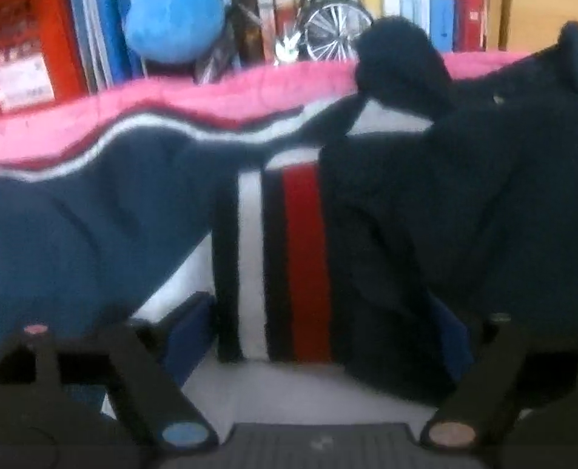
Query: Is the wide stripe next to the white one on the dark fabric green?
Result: No, the wide stripe next to the white one is red.
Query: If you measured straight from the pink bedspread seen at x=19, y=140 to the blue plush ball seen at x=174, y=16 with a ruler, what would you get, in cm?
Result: 15.4 cm
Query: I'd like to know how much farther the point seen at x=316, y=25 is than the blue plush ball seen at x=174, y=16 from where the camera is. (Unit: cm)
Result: 5.9 cm
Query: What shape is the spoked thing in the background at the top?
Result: It is round, like a wheel.
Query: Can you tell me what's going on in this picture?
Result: A gripper is positioned at a heap of dark fabric with striped trim lying on a surface, with pink cloth and a row of what look like books behind it.
